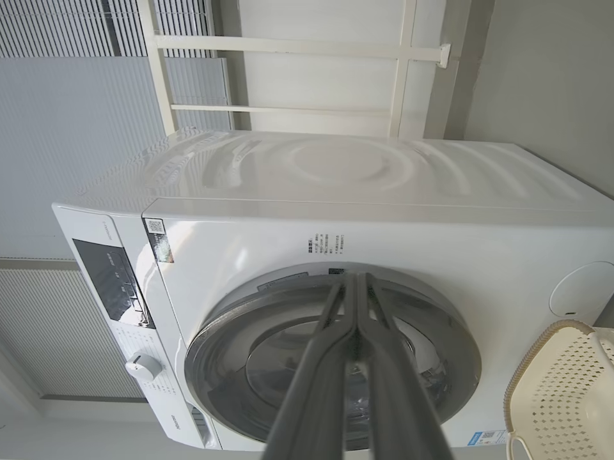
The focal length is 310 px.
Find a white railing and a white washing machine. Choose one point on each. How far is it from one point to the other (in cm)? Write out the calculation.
White railing: at (400, 52), depth ≈ 98.4 cm
White washing machine: at (220, 229), depth ≈ 38.2 cm
Difference in the image plane ≈ 64.7 cm
Depth difference = 98.4 - 38.2 = 60.2 cm
Straight-line distance = sqrt(difference in the image plane^2 + depth difference^2) = sqrt(64.7^2 + 60.2^2) = 88.4 cm
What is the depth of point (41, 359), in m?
1.687
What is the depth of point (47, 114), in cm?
106.0
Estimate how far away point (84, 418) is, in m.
1.794
